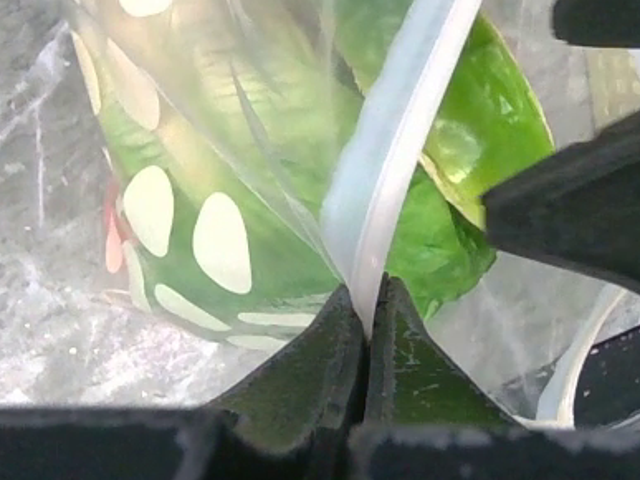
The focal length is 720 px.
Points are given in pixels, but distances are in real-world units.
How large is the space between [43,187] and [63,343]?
0.269 ft

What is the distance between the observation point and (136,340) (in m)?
0.401

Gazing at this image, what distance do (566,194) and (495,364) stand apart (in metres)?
0.356

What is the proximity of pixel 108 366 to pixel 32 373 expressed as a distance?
0.037 meters

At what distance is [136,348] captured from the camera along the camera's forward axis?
0.402 meters

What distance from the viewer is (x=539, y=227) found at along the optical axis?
13.1cm

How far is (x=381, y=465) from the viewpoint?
34mm

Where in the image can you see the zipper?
(412, 76)

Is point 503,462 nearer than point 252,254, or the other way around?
point 503,462

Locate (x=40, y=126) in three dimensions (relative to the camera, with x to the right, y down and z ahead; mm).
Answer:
(-136, -56, 368)

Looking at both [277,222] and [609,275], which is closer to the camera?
[609,275]

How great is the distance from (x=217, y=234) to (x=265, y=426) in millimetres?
151

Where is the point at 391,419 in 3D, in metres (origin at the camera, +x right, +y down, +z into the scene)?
(0.008, 0.019, 0.077)

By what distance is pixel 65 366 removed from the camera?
39.6cm

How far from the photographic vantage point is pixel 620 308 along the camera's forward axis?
1.561 ft

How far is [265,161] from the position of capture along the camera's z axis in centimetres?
22.0

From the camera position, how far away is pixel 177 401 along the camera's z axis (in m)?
0.414

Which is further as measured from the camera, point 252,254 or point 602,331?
point 602,331
